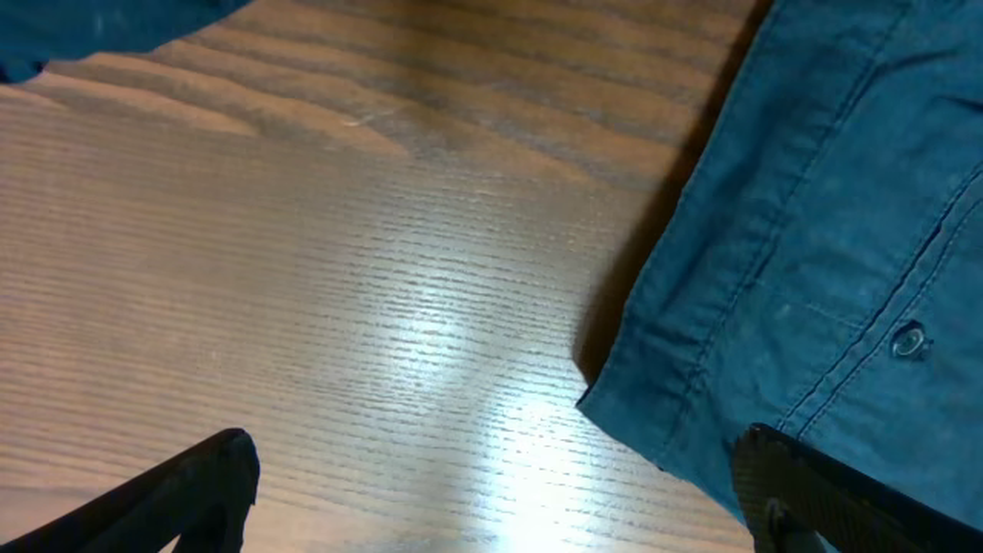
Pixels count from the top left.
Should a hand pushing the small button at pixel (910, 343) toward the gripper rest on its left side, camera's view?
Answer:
no
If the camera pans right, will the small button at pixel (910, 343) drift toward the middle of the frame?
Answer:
yes
